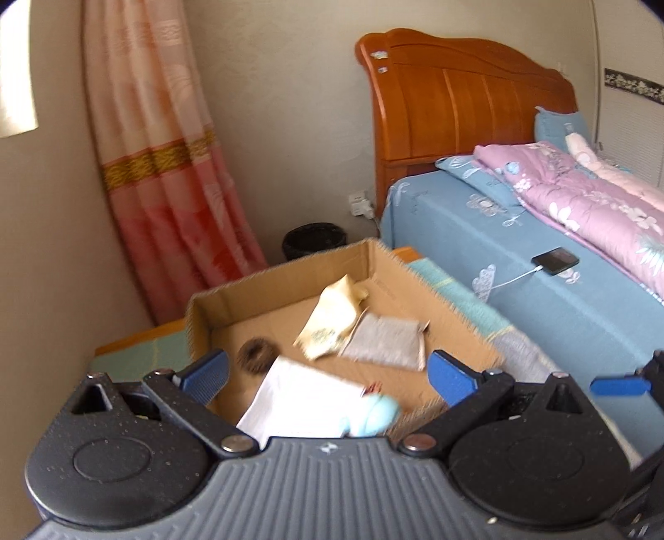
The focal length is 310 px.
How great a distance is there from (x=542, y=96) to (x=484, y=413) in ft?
6.653

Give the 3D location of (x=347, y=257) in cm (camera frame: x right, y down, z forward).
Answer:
(2.6, -2.9, 41.6)

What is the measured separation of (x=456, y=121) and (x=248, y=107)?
2.816 ft

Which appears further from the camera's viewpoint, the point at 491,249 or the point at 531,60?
the point at 531,60

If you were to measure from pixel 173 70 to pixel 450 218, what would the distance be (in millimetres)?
872

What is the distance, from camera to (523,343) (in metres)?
0.321

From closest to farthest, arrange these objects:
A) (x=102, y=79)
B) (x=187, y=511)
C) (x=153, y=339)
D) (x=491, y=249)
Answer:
(x=187, y=511)
(x=153, y=339)
(x=102, y=79)
(x=491, y=249)

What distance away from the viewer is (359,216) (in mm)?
1402

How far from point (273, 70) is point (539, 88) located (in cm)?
152.5

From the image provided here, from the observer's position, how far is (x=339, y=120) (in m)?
1.144

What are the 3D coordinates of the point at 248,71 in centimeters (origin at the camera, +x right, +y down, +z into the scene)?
(-28.9, -75.1, 91.1)

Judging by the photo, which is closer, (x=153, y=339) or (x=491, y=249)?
(x=153, y=339)

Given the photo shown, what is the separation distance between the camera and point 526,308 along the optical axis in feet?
2.178

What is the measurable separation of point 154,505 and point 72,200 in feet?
2.042

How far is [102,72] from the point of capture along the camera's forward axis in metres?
0.454

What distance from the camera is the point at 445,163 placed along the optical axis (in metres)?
1.123

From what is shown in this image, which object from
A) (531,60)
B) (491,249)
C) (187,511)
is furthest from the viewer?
(531,60)

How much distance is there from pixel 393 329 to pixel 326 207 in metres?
1.066

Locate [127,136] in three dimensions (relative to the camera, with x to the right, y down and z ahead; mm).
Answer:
(-470, -334, 555)

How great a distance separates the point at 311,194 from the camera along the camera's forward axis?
1.265 m

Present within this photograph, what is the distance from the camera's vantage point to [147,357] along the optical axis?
36.5 cm

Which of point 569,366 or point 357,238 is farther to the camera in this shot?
point 357,238

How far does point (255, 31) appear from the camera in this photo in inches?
32.83
